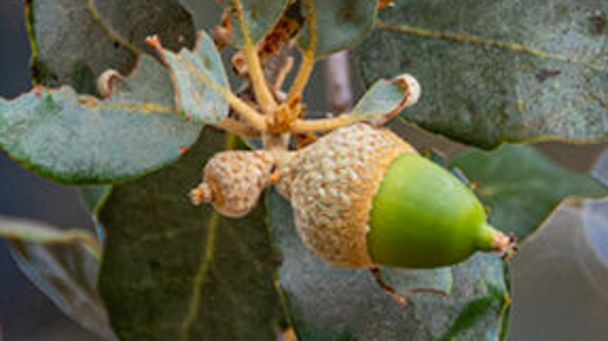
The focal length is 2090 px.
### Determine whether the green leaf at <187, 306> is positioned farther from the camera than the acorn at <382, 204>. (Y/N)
Y

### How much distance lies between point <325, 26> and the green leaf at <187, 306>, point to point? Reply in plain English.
I get 4.0 centimetres.

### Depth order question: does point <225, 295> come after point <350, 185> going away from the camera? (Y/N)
Y

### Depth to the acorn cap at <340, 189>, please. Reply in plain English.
About 21.3 centimetres.

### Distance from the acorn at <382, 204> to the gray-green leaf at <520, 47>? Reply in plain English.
The distance is about 2.8 centimetres.

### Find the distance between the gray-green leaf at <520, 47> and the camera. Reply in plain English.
22.7 centimetres.

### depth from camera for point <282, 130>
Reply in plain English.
22.5 centimetres.

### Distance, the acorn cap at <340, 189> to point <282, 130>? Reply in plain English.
Somewhere around 1.5 centimetres.

